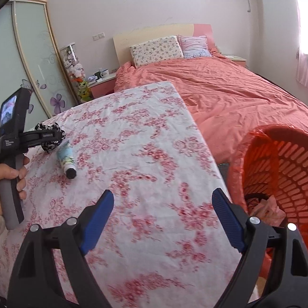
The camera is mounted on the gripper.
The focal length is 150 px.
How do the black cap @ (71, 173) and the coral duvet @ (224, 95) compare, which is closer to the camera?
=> The black cap, it seems.
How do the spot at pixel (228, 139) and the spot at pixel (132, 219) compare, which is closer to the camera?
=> The spot at pixel (132, 219), it seems.
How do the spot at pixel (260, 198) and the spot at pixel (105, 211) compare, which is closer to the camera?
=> The spot at pixel (105, 211), it seems.
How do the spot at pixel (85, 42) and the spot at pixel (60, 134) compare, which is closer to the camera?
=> The spot at pixel (60, 134), it seems.
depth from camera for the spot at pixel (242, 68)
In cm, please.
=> Close to 121.5 cm.
